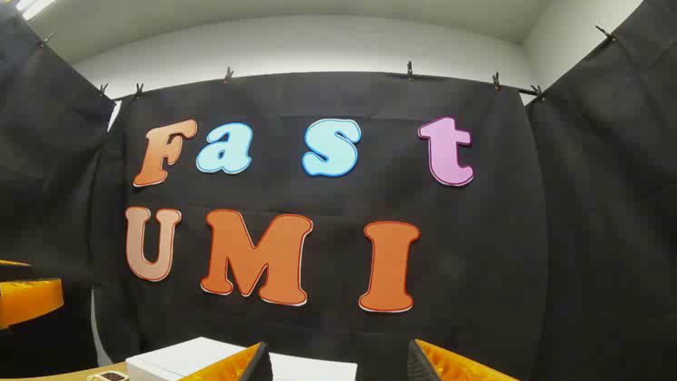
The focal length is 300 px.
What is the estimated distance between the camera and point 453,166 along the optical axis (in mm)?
859

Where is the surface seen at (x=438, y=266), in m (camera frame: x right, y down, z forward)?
(0.283, 0.237, 0.751)

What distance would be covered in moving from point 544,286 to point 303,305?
29.08 inches

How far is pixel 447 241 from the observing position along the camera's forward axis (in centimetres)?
77.4

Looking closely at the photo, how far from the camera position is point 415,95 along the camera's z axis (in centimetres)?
100.3

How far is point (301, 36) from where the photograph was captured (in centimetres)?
174.3

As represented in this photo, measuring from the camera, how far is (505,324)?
658mm

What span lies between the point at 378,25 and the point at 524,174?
1619 millimetres

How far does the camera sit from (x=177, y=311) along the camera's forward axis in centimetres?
76.0

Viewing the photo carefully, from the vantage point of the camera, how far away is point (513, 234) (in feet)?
2.479

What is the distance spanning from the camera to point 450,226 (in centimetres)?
79.0

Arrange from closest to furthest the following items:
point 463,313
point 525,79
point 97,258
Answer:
point 463,313 → point 97,258 → point 525,79

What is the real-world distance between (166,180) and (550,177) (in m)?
1.357

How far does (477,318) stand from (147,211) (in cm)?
116.6

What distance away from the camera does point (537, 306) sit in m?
0.658

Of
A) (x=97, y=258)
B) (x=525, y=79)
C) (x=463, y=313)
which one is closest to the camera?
(x=463, y=313)

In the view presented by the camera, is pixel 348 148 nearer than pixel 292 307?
No

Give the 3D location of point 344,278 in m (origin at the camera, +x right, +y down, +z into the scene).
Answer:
(0.018, 0.273, 0.761)

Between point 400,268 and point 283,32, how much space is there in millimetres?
1931

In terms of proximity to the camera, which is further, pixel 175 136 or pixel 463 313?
pixel 175 136

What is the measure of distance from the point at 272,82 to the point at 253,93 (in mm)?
93

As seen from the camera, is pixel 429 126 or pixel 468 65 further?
pixel 468 65

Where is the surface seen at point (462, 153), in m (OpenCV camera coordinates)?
(0.403, -0.143, 0.879)
